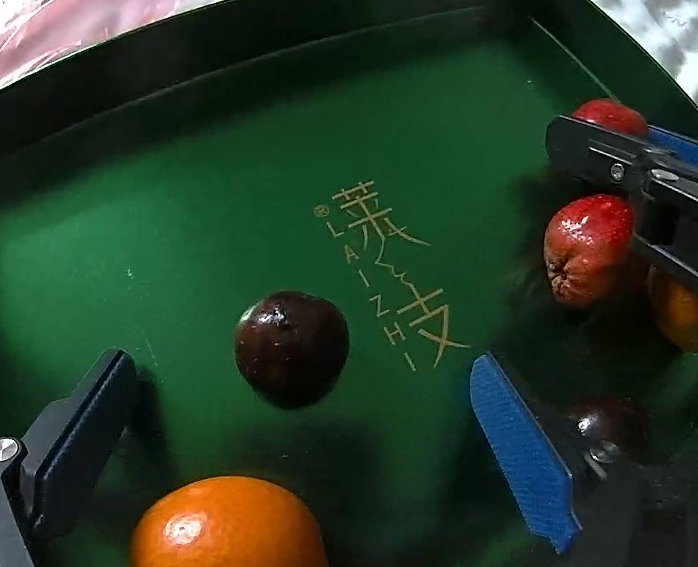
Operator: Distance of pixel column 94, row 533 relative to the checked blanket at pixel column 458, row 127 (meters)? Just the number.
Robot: not in the image
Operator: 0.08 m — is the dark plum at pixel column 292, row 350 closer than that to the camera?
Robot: no
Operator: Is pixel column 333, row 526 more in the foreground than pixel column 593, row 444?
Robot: no
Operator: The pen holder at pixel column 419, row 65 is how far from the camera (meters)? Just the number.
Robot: no pen holder visible
